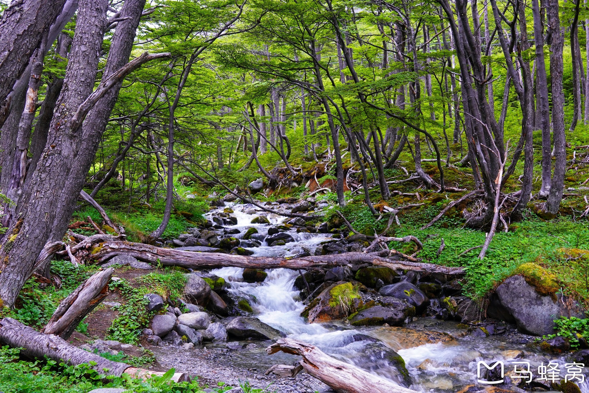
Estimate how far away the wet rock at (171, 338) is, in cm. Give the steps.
Edges: (168, 333), (180, 345)
Real span ≈ 27.3 cm
Span in pixels = √((180 - 168)² + (345 - 333)²) = 17 px
Focal length ≈ 350 px
Distance = focal length × real span / span in pixels = 350 × 27.3 / 17 = 562.1 cm
